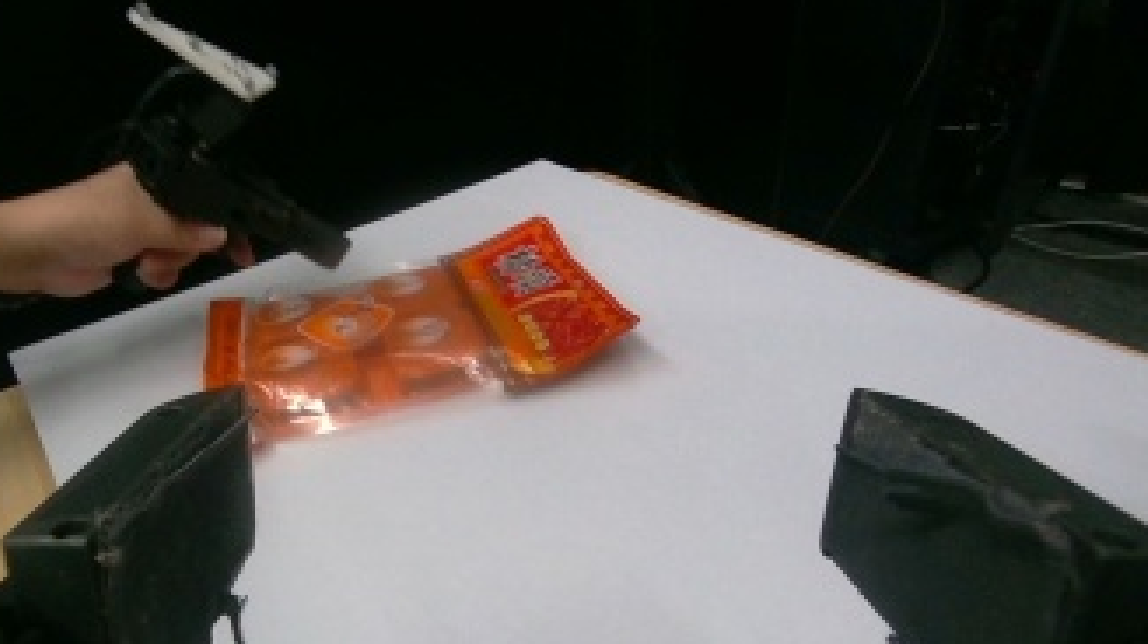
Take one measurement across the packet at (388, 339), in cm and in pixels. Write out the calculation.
Actual size ≈ 25.3 cm
Edge pixels: (209, 387), (598, 285)
Size in pixels = √((598 - 209)² + (387 - 285)²) = 402 px
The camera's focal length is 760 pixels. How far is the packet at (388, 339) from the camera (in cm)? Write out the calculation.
Depth = focal length · actual size / size in pixels = 760 · 25.3 / 402 = 47.8 cm
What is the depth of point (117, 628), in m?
0.066
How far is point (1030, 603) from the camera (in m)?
0.067
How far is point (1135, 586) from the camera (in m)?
0.061
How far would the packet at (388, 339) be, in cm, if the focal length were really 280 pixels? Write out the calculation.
Depth = focal length · actual size / size in pixels = 280 · 25.3 / 402 = 17.6 cm
